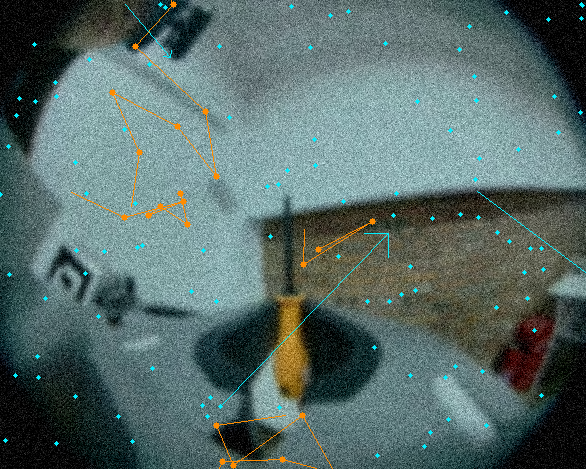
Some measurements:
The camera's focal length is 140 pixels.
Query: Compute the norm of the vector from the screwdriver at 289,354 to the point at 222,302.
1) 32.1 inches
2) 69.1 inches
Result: 1
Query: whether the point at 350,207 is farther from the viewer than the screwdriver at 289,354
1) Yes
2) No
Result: 1
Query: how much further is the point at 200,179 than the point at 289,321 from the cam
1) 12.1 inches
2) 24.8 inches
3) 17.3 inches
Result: 2
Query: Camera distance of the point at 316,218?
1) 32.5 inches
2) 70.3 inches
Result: 1
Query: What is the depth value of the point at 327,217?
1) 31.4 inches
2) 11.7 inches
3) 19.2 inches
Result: 1
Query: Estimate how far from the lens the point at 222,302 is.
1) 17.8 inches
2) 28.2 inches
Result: 2
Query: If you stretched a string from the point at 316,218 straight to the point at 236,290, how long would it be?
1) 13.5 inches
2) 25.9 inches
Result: 2
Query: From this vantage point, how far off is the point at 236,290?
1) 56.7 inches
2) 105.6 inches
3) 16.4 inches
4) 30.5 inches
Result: 4
